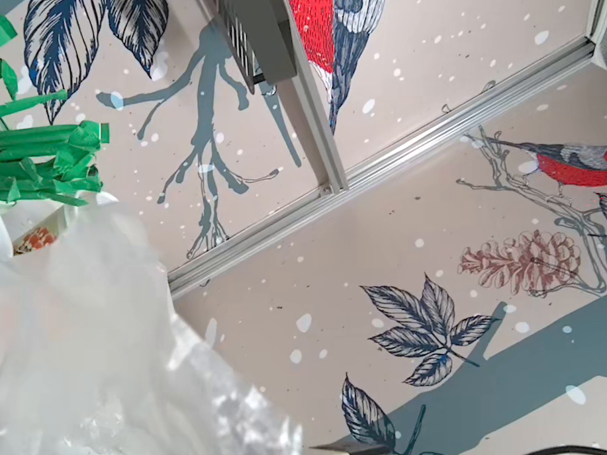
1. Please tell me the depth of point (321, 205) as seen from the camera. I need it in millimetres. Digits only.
952
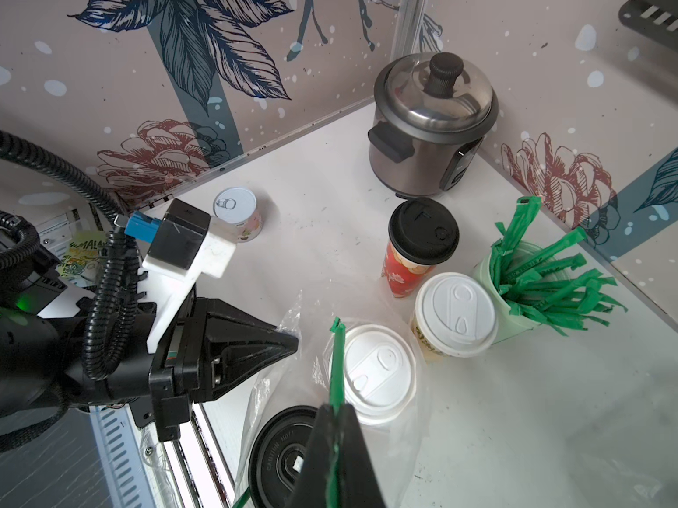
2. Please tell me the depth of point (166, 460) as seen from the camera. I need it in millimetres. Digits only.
398
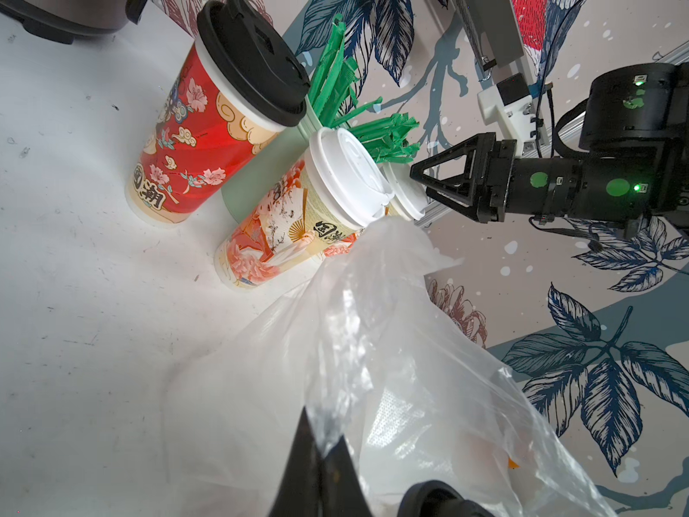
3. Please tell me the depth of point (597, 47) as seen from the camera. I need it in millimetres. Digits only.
686
